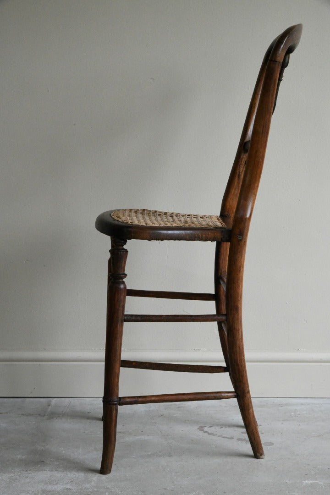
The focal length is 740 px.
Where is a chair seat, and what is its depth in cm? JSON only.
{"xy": [162, 226], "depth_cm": 134.3}
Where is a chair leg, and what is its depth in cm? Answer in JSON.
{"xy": [113, 348], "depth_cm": 136.4}
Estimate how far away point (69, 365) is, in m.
1.727
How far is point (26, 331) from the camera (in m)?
1.729
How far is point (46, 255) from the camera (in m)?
1.713
